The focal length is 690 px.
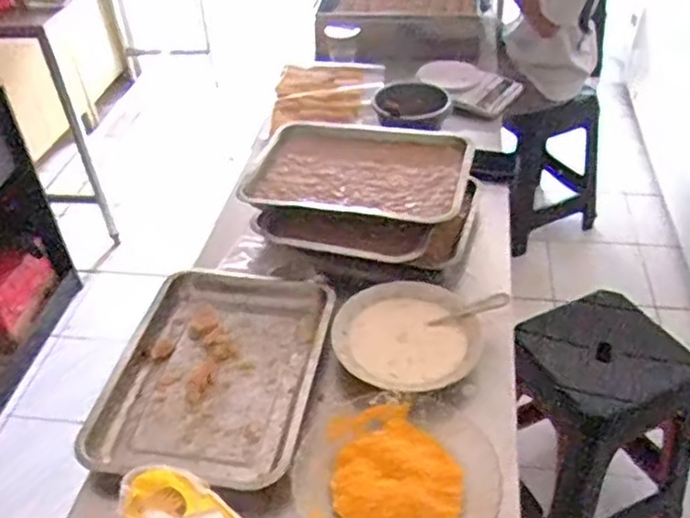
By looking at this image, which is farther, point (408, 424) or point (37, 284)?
point (37, 284)

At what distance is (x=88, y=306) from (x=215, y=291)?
4.351 feet

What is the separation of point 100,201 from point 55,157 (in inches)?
18.79

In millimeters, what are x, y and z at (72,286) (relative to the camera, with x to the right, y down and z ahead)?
(-858, 88, 2163)

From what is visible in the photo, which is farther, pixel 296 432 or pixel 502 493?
pixel 296 432

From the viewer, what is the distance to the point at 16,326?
74.82 inches

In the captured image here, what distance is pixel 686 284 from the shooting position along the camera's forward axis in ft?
6.370

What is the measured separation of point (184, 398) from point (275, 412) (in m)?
0.115

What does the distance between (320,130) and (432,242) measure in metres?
0.298

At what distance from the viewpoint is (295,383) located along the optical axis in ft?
2.893

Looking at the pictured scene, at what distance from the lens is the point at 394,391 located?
81.7 cm

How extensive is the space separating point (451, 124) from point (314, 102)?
26.8 centimetres

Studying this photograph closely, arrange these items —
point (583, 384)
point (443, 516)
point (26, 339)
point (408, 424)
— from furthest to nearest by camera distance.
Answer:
point (26, 339) > point (583, 384) > point (408, 424) > point (443, 516)

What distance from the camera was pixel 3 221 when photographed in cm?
184.7

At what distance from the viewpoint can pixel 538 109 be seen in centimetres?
197.3

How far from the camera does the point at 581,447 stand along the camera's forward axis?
1.423 metres

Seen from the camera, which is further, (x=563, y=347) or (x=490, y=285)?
(x=563, y=347)

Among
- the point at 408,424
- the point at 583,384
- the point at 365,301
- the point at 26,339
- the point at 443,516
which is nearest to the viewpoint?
the point at 443,516

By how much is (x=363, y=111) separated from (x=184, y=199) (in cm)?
135.3

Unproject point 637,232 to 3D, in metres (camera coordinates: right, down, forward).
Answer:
(1.030, -0.092, 2.418)

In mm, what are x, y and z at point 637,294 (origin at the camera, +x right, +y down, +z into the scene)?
(864, 104, 2028)

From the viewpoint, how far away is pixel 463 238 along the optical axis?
3.441 feet

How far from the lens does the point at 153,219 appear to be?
8.019 feet
